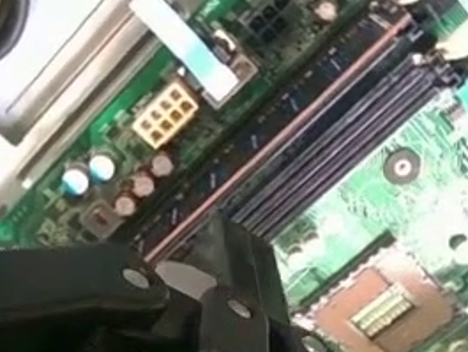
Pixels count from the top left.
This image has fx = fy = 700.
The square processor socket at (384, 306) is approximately 4.0 cm in width.
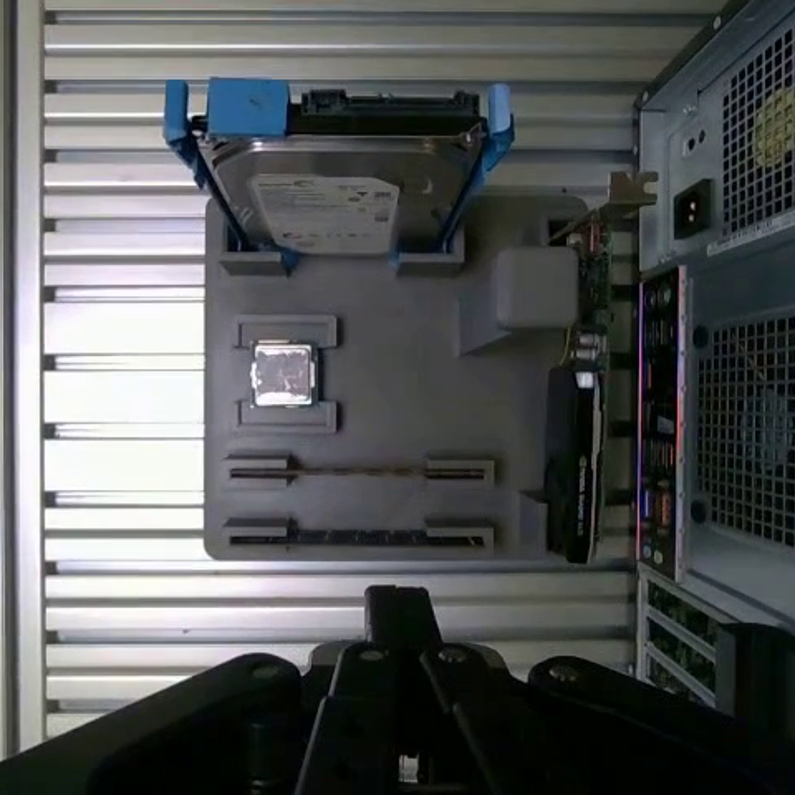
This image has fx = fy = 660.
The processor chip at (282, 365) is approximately 3.5 cm in width.
